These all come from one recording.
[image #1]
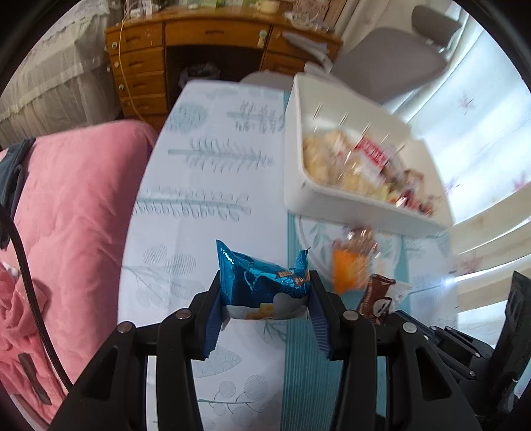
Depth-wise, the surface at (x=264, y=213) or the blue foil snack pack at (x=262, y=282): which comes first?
The nearer one is the blue foil snack pack at (x=262, y=282).
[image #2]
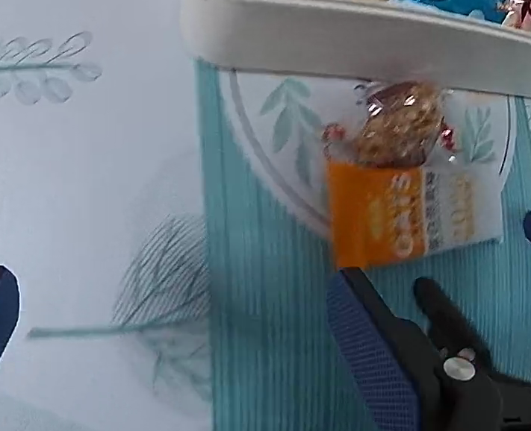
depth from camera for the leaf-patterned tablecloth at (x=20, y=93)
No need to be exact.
Roughly 19 centimeters from the viewpoint.
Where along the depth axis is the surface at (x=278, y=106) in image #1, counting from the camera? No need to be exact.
Roughly 35 centimeters from the viewpoint.
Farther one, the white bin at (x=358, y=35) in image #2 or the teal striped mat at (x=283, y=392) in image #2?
The teal striped mat, by depth.
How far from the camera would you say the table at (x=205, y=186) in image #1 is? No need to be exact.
It's roughly 26 centimeters from the lens.
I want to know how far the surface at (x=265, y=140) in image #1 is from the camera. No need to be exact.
Close to 31 centimeters.
